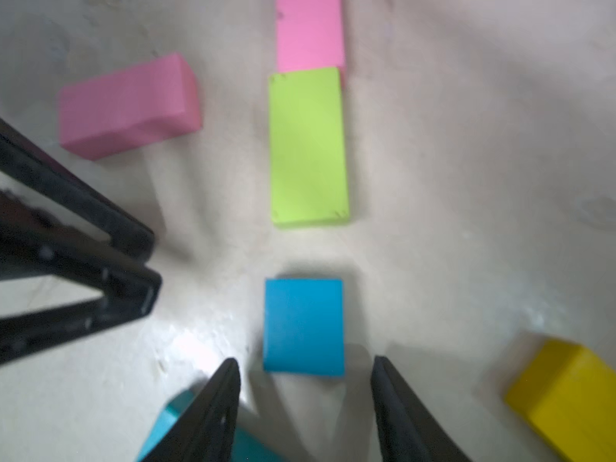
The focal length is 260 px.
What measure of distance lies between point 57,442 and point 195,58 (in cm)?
17.7

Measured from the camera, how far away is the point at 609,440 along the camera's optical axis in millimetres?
81

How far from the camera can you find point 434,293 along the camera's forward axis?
106 mm

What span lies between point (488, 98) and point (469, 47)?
0.084 feet

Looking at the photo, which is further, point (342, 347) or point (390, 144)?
point (390, 144)

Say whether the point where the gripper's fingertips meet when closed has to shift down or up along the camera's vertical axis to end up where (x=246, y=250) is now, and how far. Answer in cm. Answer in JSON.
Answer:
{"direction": "up", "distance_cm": 4.2}

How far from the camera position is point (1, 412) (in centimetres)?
11.5

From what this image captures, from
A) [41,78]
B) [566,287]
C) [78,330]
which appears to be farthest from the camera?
[41,78]

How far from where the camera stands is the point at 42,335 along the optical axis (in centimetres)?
7.5

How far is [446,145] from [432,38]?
0.052 meters

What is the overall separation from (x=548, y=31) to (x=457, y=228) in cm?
9.7

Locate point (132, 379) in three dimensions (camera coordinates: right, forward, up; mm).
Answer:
(-76, 111, -59)

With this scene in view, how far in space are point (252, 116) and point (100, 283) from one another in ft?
0.294

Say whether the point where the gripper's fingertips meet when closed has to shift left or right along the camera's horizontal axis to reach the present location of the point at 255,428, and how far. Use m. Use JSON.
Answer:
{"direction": "left", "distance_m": 0.021}

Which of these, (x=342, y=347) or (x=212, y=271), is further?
(x=212, y=271)

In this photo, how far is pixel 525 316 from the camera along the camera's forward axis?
0.101m

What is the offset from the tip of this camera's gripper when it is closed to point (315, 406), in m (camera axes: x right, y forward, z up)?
(0.003, 0.008, -0.015)

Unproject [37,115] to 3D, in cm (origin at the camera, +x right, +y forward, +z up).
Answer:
(-14.8, 14.0, 5.9)

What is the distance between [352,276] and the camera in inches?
4.31

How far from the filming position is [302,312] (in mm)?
94

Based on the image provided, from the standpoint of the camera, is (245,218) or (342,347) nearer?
(342,347)

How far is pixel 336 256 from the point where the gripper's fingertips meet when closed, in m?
0.044

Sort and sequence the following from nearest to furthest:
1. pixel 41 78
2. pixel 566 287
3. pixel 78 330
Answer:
pixel 78 330 → pixel 566 287 → pixel 41 78

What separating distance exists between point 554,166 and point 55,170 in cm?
19.5

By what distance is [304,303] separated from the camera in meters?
0.095

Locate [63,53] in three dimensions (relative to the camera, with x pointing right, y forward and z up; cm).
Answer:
(-13.9, 14.5, 9.4)

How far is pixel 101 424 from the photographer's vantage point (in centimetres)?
11.0
